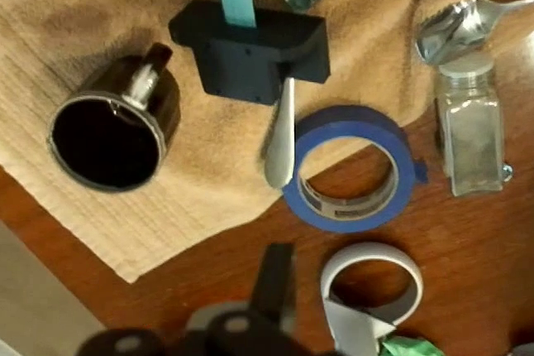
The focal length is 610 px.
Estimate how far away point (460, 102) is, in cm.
42.9
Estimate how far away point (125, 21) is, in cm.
43.3
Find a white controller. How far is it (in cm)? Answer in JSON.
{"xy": [370, 252], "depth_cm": 54.2}
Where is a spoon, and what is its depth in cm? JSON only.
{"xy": [457, 31], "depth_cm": 41.7}
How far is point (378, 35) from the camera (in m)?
0.437
